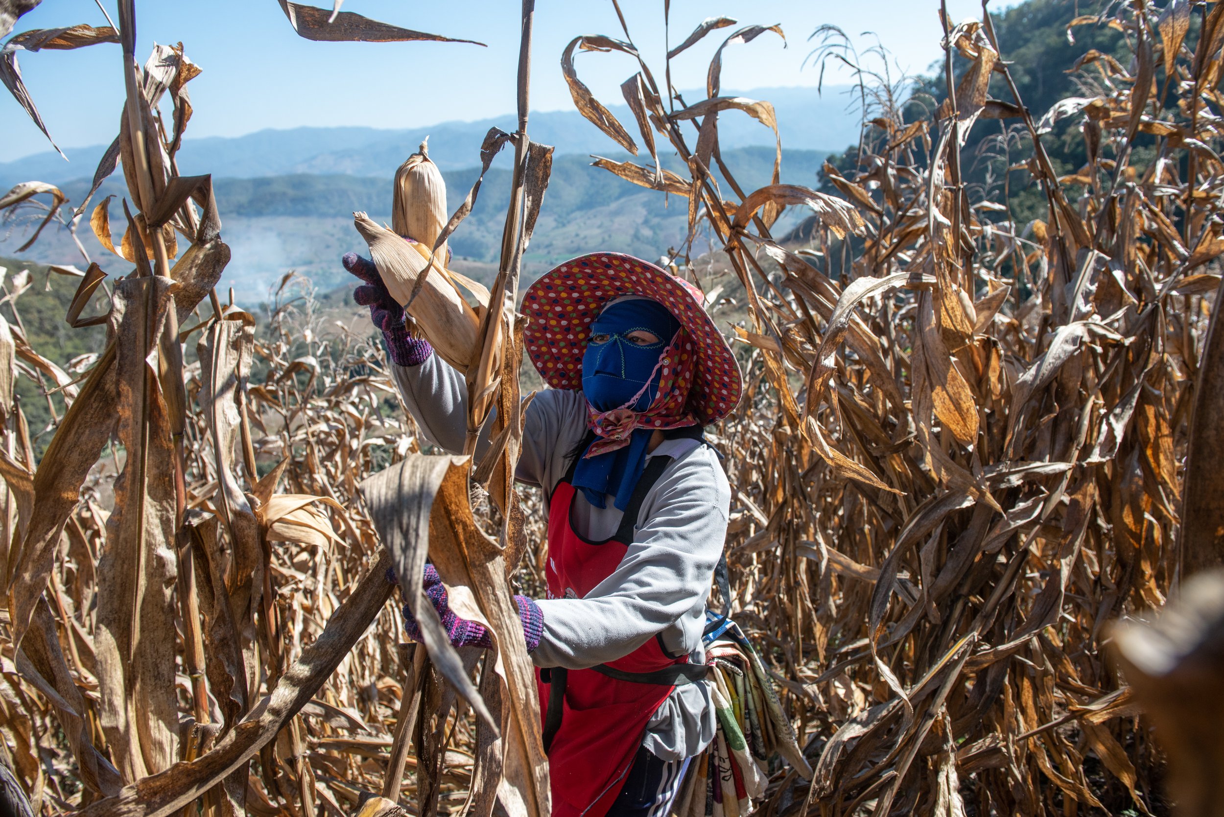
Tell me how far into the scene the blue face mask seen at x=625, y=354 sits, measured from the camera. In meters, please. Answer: 1.341m
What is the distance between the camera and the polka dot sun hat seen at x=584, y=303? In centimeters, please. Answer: 148.0cm
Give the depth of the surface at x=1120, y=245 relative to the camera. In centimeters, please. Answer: 141.0cm
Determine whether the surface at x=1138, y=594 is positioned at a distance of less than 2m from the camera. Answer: yes
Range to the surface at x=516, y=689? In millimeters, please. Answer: 761mm
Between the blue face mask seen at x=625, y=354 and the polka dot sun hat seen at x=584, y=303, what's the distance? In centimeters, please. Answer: 18.4cm
